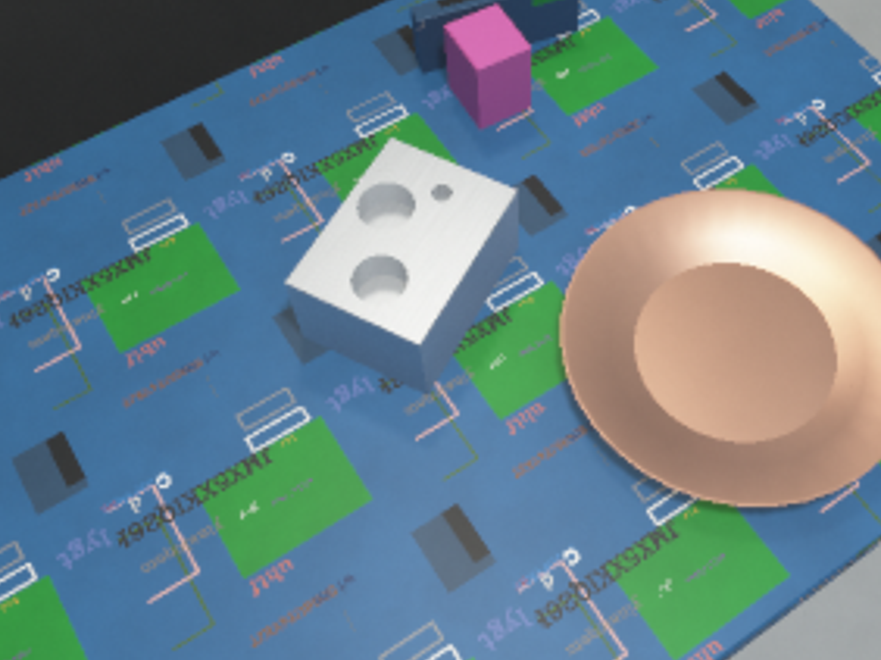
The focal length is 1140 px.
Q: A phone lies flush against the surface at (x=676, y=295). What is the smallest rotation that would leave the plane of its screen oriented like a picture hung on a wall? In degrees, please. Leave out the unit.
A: 89
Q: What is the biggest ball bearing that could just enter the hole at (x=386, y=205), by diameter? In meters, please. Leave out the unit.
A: 0.039
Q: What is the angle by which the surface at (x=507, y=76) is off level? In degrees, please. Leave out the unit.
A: 89
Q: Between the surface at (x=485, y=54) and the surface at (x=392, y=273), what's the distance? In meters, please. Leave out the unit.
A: 0.189
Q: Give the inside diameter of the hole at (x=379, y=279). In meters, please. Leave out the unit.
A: 0.038
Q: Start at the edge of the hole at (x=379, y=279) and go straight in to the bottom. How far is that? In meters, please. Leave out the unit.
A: 0.025
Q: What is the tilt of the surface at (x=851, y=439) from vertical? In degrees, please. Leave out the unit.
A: 65
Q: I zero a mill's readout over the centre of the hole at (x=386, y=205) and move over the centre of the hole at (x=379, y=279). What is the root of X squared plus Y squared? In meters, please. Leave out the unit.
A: 0.058
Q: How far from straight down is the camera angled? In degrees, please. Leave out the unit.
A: 29
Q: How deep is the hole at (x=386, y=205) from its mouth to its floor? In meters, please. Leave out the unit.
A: 0.023
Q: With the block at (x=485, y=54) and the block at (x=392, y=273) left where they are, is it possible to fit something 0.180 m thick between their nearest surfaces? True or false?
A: False.
